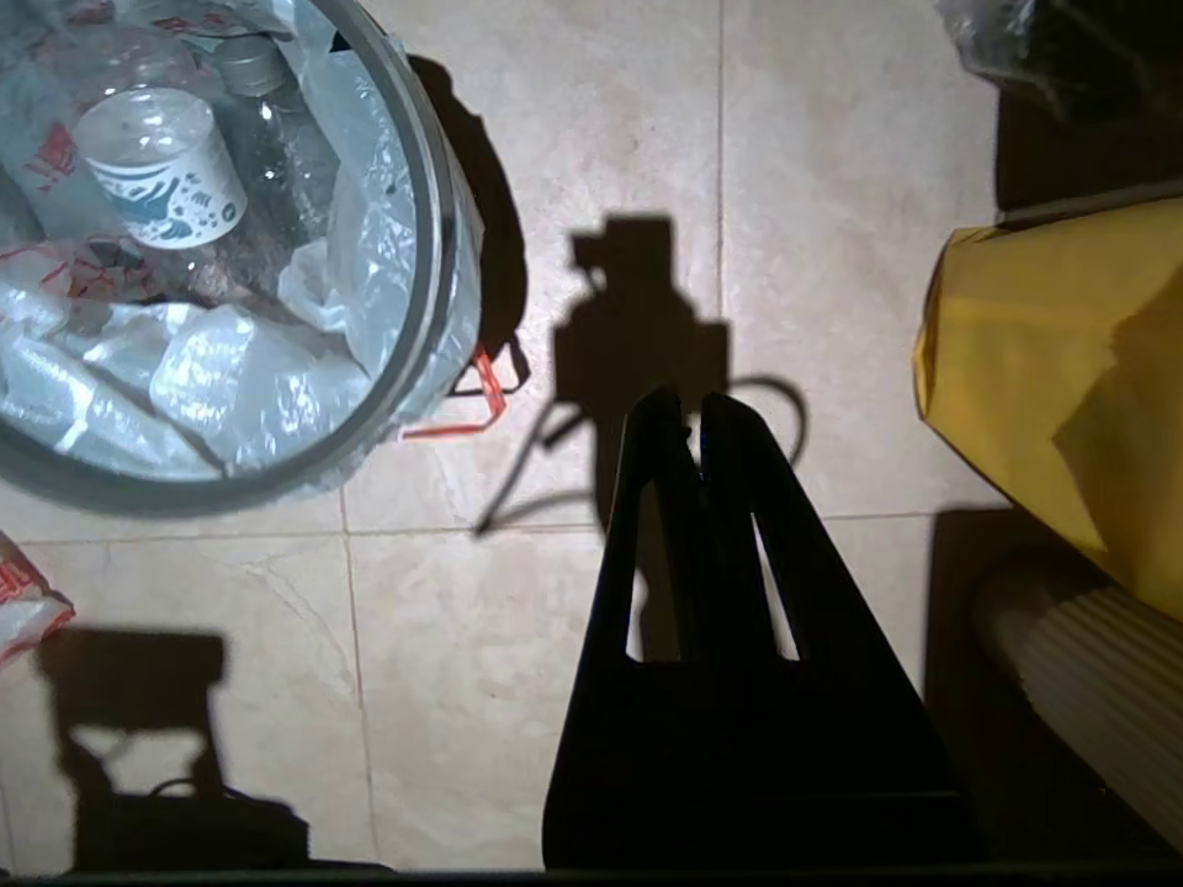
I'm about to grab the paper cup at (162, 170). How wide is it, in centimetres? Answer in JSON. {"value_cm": 6.1}
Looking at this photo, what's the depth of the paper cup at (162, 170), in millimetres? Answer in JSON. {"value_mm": 392}
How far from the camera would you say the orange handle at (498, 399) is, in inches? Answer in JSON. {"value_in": 24.6}
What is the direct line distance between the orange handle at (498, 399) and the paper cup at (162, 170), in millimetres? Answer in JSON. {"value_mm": 285}
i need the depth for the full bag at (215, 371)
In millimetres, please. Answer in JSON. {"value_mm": 383}
